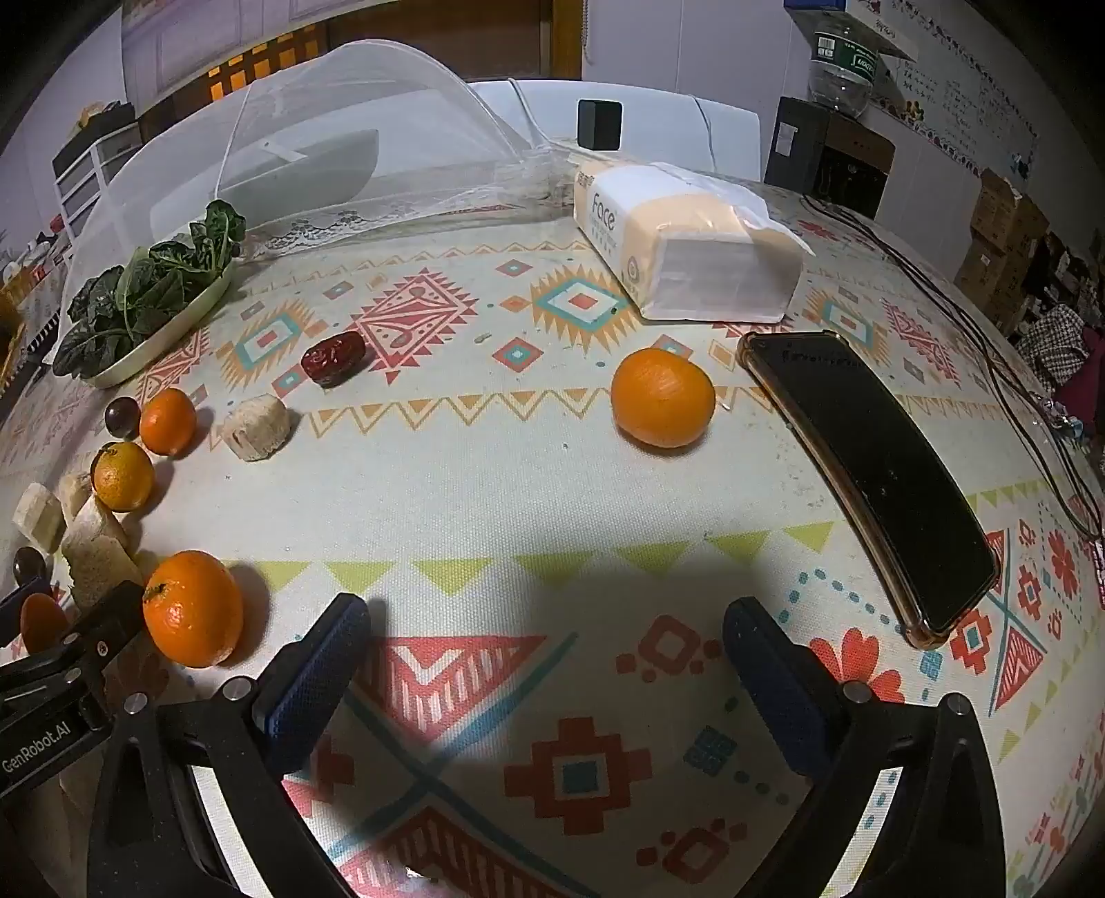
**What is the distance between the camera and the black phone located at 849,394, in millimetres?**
Approximately 154 millimetres.

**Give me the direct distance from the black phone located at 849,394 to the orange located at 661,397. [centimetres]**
Approximately 10.7 centimetres.

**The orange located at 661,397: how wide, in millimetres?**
Approximately 34 millimetres.

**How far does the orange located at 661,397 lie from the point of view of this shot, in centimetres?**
Approximately 12.4 centimetres.

